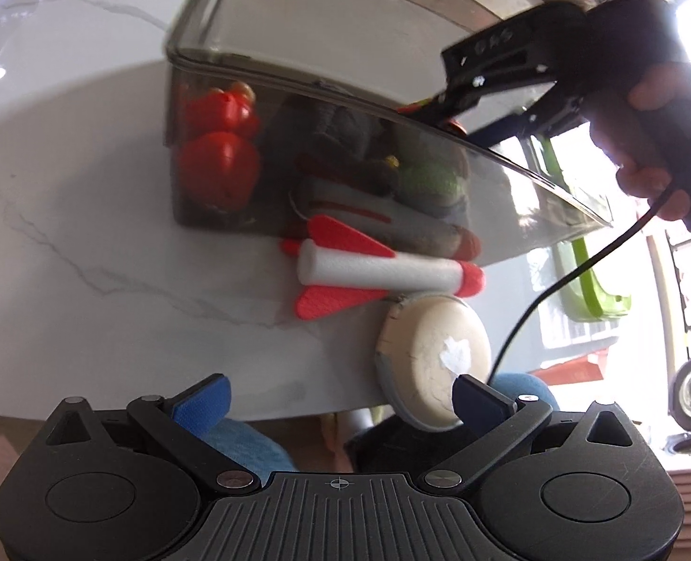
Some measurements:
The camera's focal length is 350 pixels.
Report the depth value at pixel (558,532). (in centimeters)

It's roughly 3.9cm from the lens.

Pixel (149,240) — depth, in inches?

It's roughly 7.6in from the lens.

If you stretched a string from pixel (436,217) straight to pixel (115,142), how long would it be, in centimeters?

About 22.5cm apart.

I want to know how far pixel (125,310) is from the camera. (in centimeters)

About 17.8cm.

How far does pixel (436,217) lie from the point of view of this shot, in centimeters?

That's 21.3cm.

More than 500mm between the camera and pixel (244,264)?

no

